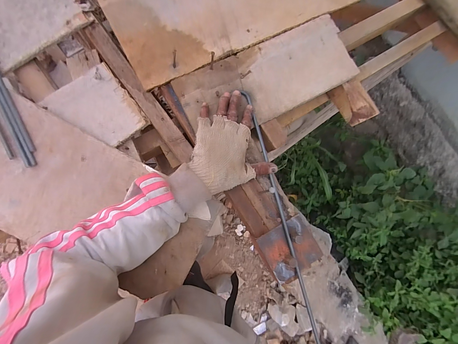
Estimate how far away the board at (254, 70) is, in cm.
42.4
